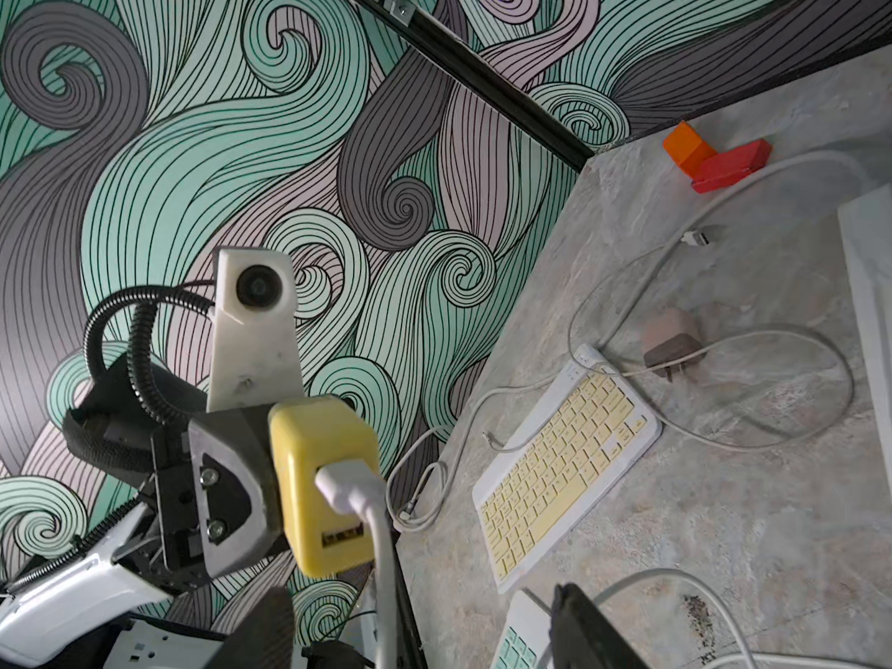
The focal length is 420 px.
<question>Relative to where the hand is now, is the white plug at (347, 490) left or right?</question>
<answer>left</answer>
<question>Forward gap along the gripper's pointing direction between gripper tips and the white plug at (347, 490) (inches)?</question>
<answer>1.0</answer>
